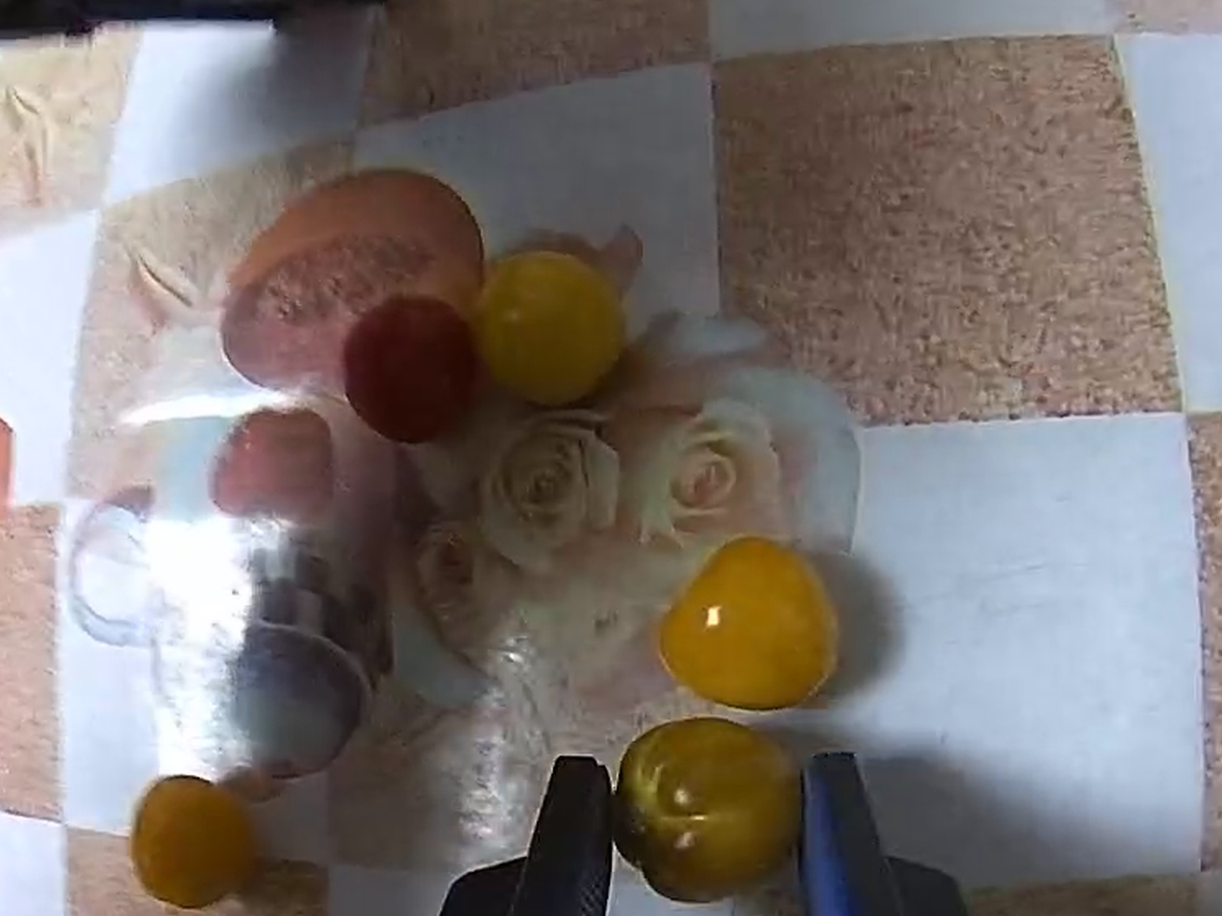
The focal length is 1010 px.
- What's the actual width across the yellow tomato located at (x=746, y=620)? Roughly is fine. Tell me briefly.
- It's about 22 mm across.
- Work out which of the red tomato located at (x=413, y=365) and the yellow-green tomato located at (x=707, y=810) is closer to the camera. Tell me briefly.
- The yellow-green tomato sits closer.
